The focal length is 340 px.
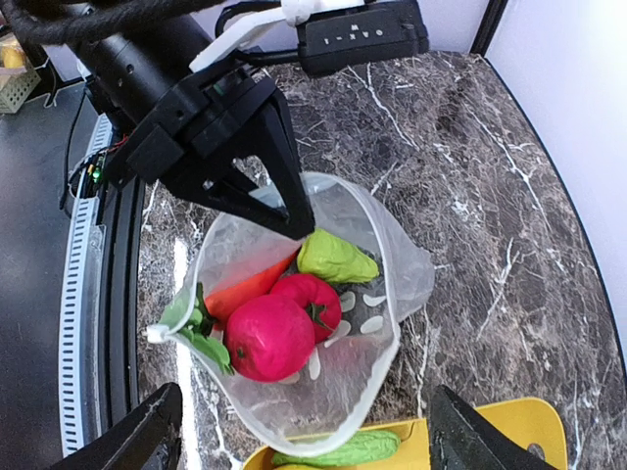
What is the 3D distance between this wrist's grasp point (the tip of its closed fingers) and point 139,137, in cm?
11.4

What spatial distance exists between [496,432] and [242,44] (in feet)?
0.52

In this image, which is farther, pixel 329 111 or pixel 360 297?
pixel 329 111

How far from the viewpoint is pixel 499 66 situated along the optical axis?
619 millimetres

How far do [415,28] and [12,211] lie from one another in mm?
661

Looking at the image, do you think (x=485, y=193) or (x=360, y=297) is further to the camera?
(x=485, y=193)

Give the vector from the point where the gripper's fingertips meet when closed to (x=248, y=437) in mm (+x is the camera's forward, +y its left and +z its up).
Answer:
(234, 63, -174)

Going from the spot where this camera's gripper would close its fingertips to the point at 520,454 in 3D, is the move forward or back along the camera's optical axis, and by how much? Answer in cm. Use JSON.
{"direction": "back", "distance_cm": 4.2}

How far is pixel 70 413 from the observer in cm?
31.8

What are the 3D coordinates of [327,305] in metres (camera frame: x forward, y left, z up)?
(0.321, -0.023, -0.068)

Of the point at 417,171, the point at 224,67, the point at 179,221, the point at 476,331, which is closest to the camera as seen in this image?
the point at 224,67

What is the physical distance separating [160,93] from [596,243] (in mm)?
659

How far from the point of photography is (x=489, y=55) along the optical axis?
64.1cm

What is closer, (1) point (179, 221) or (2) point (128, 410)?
(2) point (128, 410)

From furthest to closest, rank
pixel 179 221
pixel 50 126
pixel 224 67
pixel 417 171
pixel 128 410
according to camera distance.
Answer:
pixel 50 126 → pixel 417 171 → pixel 179 221 → pixel 128 410 → pixel 224 67

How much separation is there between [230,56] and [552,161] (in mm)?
651

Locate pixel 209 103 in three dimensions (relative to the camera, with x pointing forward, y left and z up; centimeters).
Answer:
(11.6, 3.6, 5.0)

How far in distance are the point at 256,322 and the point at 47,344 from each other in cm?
35.1

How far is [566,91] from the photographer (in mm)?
449

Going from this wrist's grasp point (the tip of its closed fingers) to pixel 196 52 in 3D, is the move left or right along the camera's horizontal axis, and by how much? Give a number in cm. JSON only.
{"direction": "left", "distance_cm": 4.6}

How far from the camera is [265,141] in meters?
0.15

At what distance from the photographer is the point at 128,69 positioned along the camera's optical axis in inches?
4.64

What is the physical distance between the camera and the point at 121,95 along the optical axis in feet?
0.42

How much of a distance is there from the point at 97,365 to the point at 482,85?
826 mm

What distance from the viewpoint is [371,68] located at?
0.59 m

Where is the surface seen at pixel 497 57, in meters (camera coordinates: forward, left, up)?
(0.617, -0.449, 0.415)

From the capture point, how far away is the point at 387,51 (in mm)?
108
